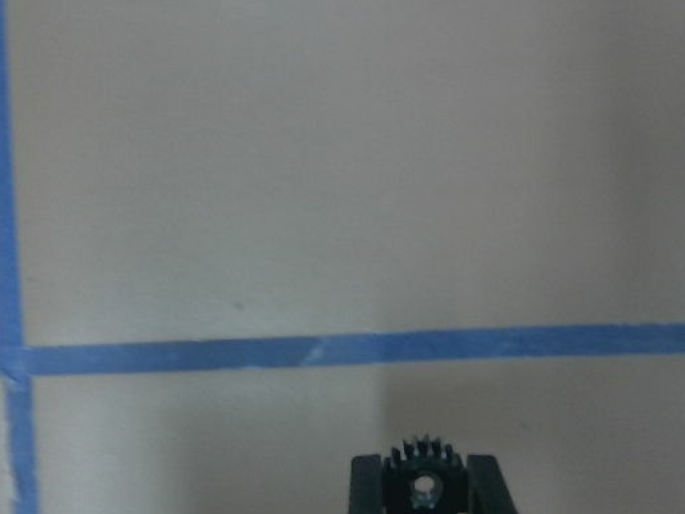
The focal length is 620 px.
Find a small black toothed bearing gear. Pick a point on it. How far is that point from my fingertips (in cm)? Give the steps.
Where the fingertips would meet: at (423, 494), depth ≈ 16.0 cm
Small black toothed bearing gear: at (423, 475), depth ≈ 14.5 cm
Forward = object depth - fingertip depth = 14.5 - 16.0 = -1.5 cm
Right of the fingertips ≈ -0.1 cm
Down from the fingertips ≈ -1.0 cm
Total distance = √(forward² + right² + down²) = √((-1.5)² + (-0.1)² + (-1.0)²) = 1.8 cm
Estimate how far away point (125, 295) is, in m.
0.209
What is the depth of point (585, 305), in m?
0.200
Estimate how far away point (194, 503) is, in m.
0.208
